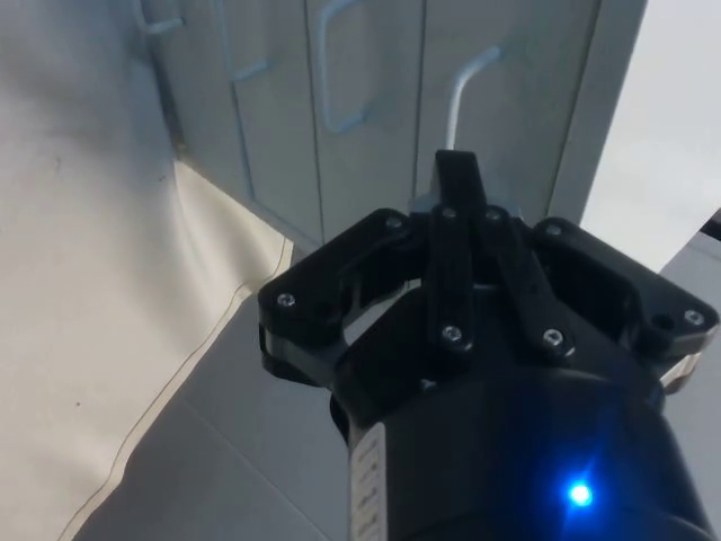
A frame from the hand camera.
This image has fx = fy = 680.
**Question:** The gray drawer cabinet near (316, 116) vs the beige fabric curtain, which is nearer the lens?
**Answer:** The gray drawer cabinet

